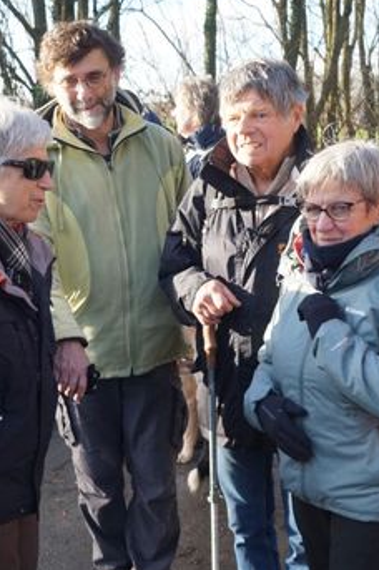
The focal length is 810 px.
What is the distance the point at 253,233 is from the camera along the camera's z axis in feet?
9.31

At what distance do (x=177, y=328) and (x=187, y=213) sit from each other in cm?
56

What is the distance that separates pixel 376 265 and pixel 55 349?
47.1 inches

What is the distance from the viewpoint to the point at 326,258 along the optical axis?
7.59ft

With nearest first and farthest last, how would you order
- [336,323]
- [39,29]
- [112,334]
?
[336,323] → [112,334] → [39,29]

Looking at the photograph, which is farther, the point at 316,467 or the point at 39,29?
the point at 39,29

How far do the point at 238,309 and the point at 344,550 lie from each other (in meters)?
0.91

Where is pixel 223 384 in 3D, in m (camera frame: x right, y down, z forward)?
(0.13, 0.37, 2.99)

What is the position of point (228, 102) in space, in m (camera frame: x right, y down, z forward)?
(0.13, -0.62, 2.78)

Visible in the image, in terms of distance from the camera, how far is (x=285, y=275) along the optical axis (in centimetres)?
257

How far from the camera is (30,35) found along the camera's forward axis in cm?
892

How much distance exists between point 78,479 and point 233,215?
137 cm

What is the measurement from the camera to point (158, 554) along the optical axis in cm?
340

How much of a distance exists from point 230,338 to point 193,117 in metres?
3.01

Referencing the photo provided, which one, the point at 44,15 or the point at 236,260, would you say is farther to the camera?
the point at 44,15

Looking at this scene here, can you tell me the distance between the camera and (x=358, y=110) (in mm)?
11989

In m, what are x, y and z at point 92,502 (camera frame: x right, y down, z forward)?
(-0.41, 0.92, 3.42)

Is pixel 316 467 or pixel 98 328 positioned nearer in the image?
pixel 316 467

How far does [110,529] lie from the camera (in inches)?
136

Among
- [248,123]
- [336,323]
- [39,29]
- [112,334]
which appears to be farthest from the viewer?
[39,29]

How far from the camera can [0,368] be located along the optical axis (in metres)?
2.46

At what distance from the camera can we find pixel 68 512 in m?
4.51

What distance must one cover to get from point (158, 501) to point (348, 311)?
1475 millimetres
